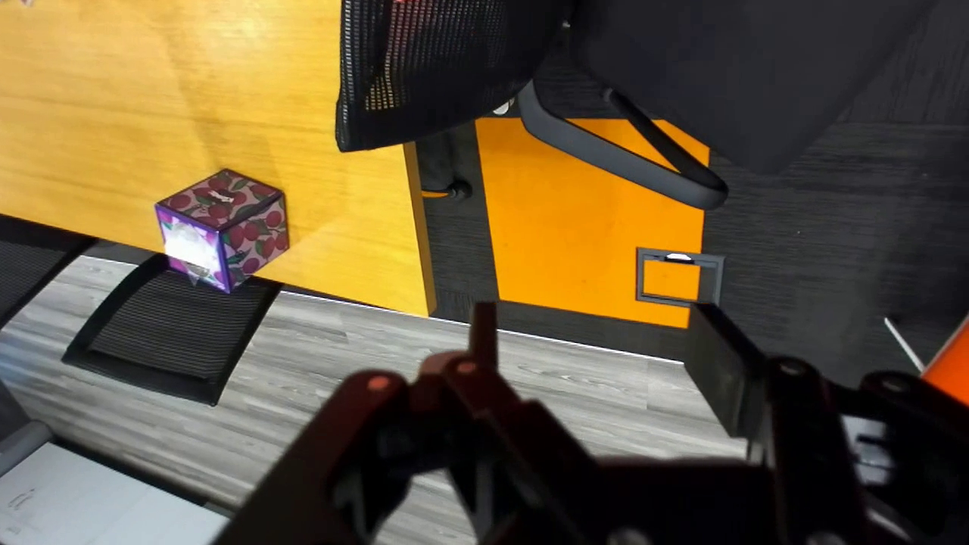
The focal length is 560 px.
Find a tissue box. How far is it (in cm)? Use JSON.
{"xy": [223, 216], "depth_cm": 76.7}
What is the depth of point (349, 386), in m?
0.115
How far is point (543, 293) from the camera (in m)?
1.762
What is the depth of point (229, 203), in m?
0.792
